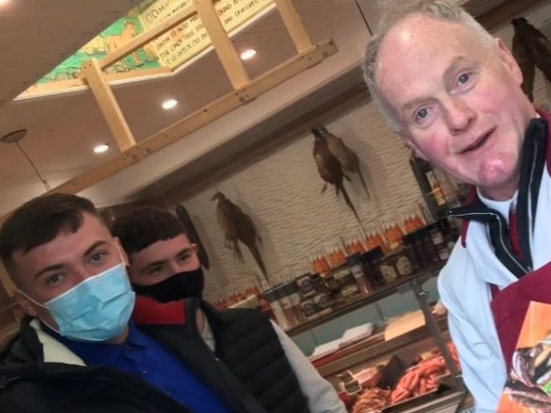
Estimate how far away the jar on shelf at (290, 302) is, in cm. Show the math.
Edges: (288, 282), (293, 328)
Real span ≈ 32.5 cm
Span in pixels = √((293 - 288)² + (328 - 282)²) = 46 px
Focal length ≈ 730 px
Depth = focal length × real span / span in pixels = 730 × 32.5 / 46 = 515.8 cm
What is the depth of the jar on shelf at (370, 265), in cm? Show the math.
Edges: (370, 249), (379, 286)
Real span ≈ 25.1 cm
Span in pixels = √((379 - 370)² + (286 - 249)²) = 38 px
Depth = focal length × real span / span in pixels = 730 × 25.1 / 38 = 482.2 cm
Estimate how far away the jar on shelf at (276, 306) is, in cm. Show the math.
Edges: (267, 290), (289, 329)
Real span ≈ 32.1 cm
Span in pixels = √((289 - 267)² + (329 - 290)²) = 45 px
Depth = focal length × real span / span in pixels = 730 × 32.1 / 45 = 520.7 cm
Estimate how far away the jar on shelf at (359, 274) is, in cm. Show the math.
Edges: (352, 255), (367, 295)
Real span ≈ 28.3 cm
Span in pixels = √((367 - 352)² + (295 - 255)²) = 43 px
Depth = focal length × real span / span in pixels = 730 × 28.3 / 43 = 480.4 cm
